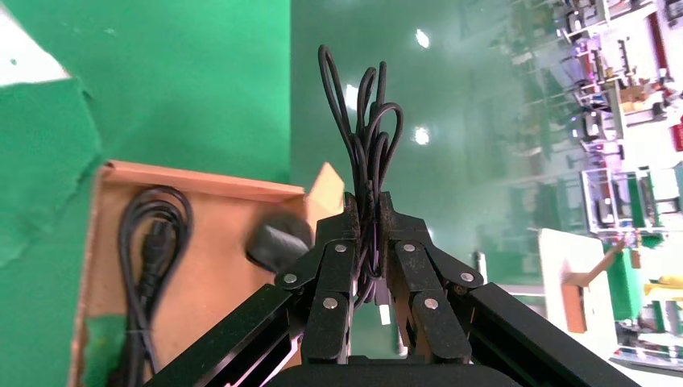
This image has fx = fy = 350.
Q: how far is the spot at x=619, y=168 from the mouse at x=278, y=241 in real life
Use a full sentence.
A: A string stretched from the mouse at x=278, y=241 to the spot at x=619, y=168 would measure 4424 mm.
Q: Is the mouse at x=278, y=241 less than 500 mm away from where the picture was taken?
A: Yes.
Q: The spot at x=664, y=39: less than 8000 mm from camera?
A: Yes.
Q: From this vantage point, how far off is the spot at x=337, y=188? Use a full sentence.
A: Looking through the camera, the spot at x=337, y=188 is about 482 mm away.
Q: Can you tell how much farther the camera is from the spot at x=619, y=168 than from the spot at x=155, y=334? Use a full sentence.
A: From the camera, the spot at x=619, y=168 is more distant than the spot at x=155, y=334 by 3338 mm.
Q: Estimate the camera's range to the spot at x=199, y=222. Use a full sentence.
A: The camera's distance to the spot at x=199, y=222 comes out to 330 mm.
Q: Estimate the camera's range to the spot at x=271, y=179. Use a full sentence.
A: From the lens, the spot at x=271, y=179 is about 399 mm away.
